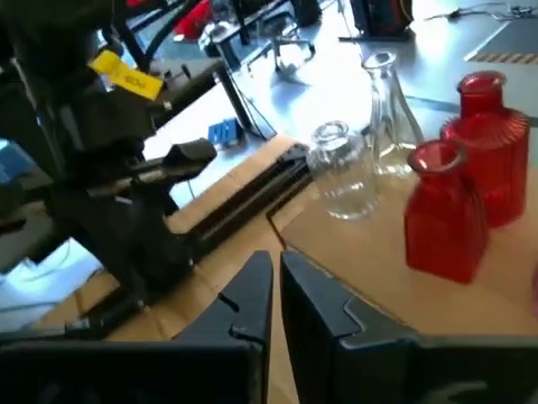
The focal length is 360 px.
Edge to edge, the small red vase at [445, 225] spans 6 centimeters.
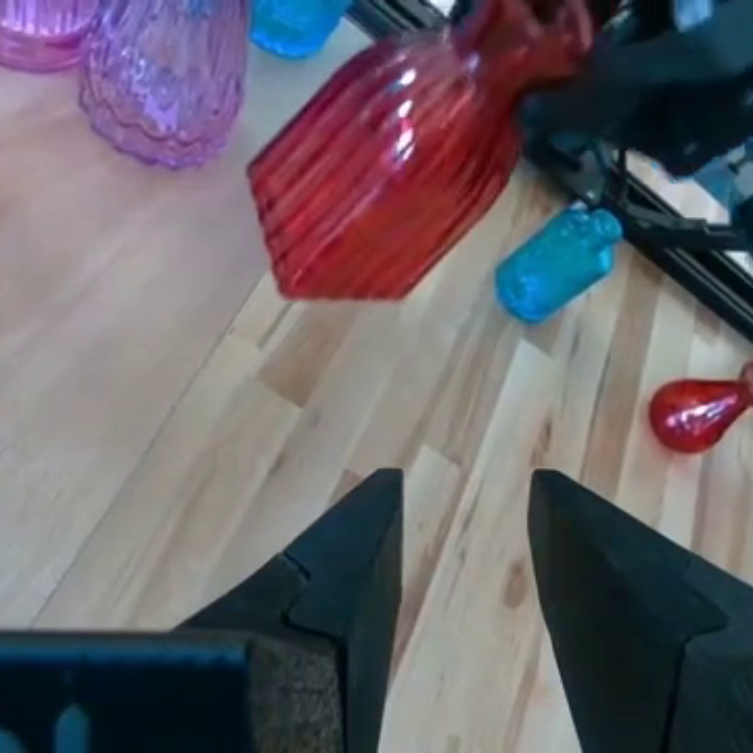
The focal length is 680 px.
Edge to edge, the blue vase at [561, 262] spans 6 centimeters.
